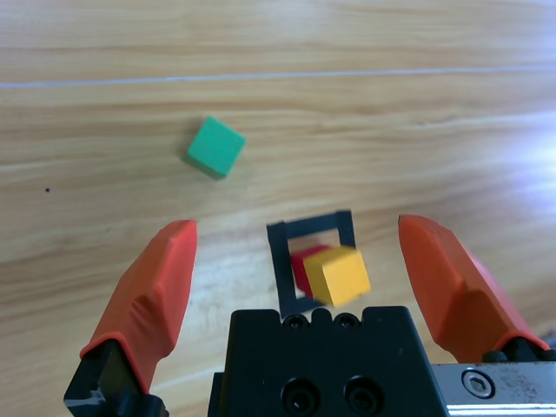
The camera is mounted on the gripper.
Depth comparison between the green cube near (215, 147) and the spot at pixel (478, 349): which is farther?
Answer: green cube near (215, 147)
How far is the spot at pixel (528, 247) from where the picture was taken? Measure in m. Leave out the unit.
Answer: 0.494
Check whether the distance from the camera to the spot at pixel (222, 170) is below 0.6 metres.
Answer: yes
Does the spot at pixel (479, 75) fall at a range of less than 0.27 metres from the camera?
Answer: no
